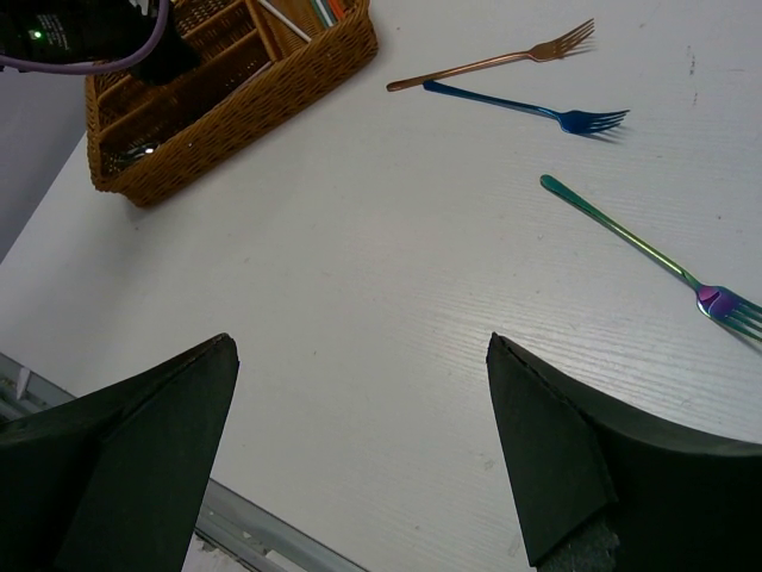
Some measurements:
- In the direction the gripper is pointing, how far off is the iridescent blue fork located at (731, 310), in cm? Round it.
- Approximately 11cm
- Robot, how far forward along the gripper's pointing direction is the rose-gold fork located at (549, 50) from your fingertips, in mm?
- Approximately 391mm
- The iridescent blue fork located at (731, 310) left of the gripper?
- No
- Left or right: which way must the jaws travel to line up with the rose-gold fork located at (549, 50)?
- Right
